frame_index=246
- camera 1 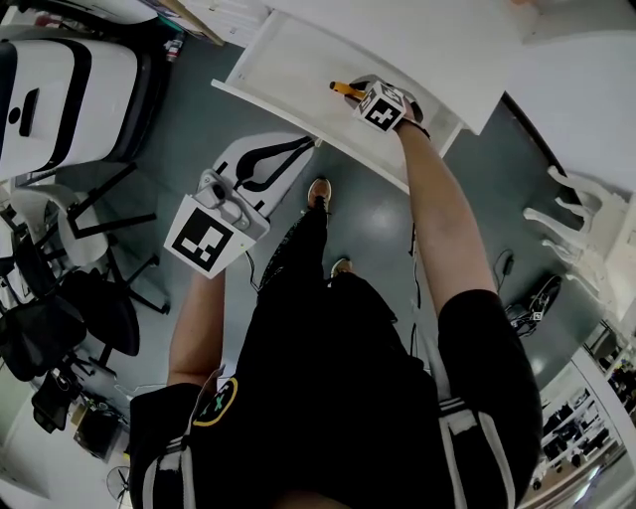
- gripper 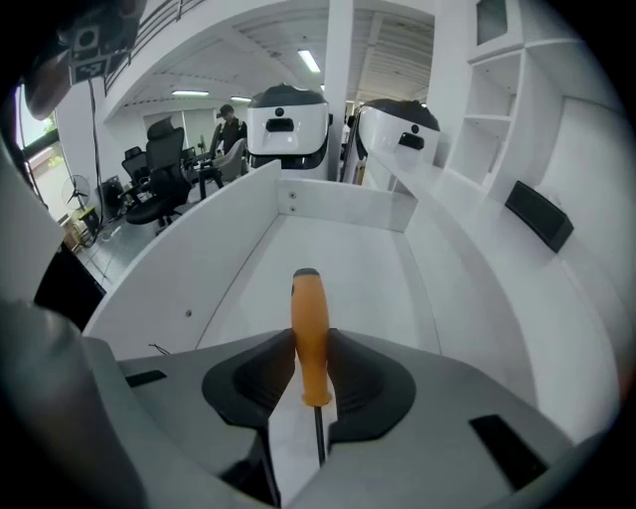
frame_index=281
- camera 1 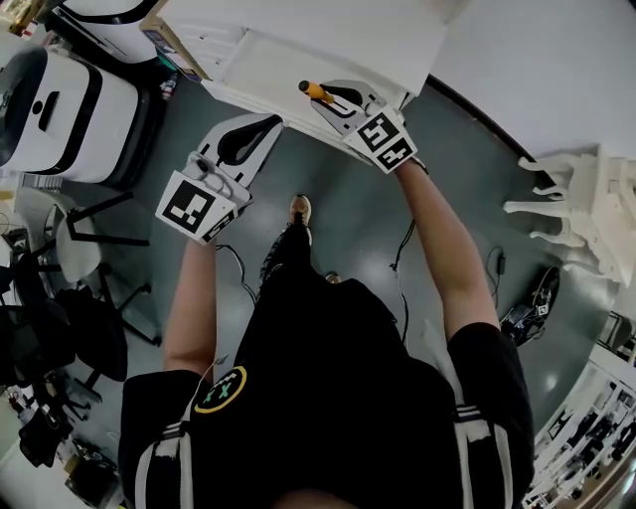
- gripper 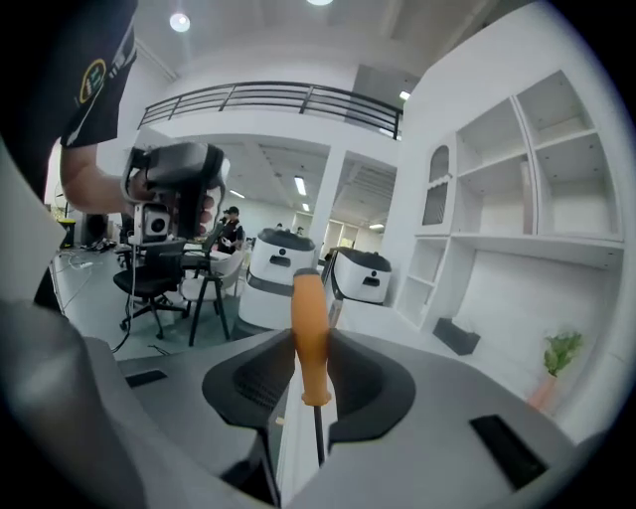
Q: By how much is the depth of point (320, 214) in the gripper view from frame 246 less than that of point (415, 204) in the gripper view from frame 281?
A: 98.6 cm.
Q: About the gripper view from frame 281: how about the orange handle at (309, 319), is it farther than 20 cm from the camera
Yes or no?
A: No.
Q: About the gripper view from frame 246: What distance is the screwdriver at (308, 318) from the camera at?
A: Roughly 10.4 cm.
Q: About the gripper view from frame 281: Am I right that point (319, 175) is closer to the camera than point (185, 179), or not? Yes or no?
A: No.
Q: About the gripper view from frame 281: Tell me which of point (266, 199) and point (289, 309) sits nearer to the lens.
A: Point (289, 309).
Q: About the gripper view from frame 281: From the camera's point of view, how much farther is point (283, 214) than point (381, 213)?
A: Roughly 79.3 cm.
